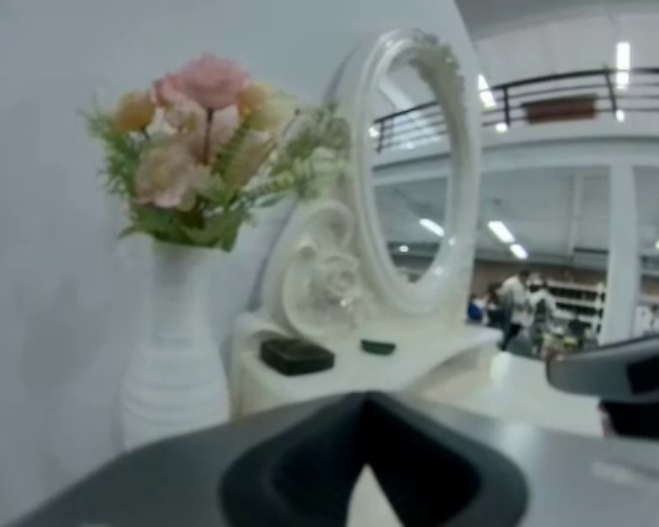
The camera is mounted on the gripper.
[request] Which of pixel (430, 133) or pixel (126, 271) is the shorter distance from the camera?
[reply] Comparing pixel (430, 133) and pixel (126, 271), the smaller distance from the camera belongs to pixel (126, 271).
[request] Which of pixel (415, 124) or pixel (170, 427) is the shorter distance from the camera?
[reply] Comparing pixel (415, 124) and pixel (170, 427), the smaller distance from the camera belongs to pixel (170, 427).
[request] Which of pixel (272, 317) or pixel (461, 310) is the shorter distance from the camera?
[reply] Comparing pixel (272, 317) and pixel (461, 310), the smaller distance from the camera belongs to pixel (272, 317).
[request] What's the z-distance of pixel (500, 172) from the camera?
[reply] From the viewpoint of this photo, pixel (500, 172) is 237.5 cm away.
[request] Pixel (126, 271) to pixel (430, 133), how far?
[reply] Going straight from pixel (126, 271) to pixel (430, 133) covers 349.8 cm.
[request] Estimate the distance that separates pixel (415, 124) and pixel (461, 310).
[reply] Going straight from pixel (415, 124) to pixel (461, 310) covers 316.3 cm.
